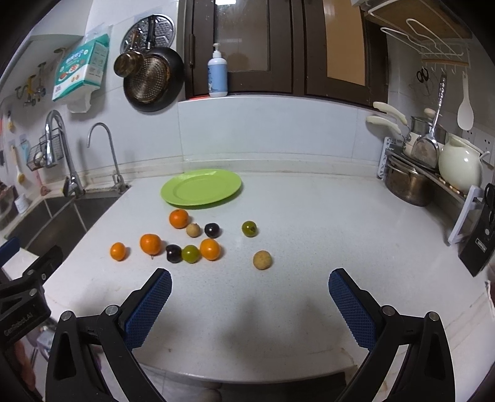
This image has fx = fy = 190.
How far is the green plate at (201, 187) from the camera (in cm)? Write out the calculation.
True size ~ 21.9 cm
Edges: (159, 193), (242, 182)
Size in the image = sqrt((242 - 159)**2 + (193 - 182)**2) = 84 px
Depth = focal length * true size / size in the image = 190 * 21.9 / 84 = 49.5 cm
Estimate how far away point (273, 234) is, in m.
0.347
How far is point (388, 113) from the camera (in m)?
0.499
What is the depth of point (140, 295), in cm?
7.5
